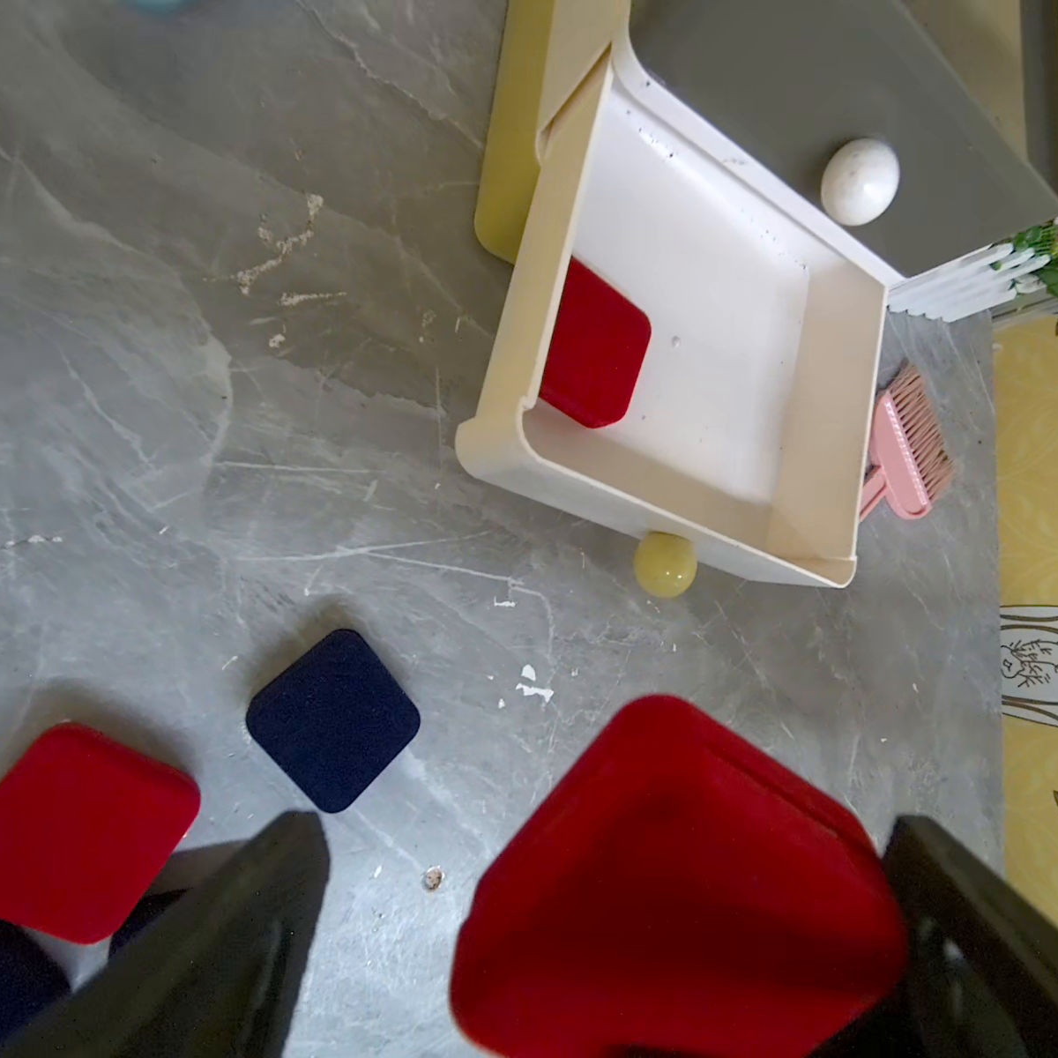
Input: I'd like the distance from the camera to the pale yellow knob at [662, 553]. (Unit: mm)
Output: about 259 millimetres
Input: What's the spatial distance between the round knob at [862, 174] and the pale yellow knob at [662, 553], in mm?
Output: about 160 millimetres
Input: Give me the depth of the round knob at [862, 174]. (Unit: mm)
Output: about 228 millimetres
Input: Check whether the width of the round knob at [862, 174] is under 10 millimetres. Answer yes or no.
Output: no
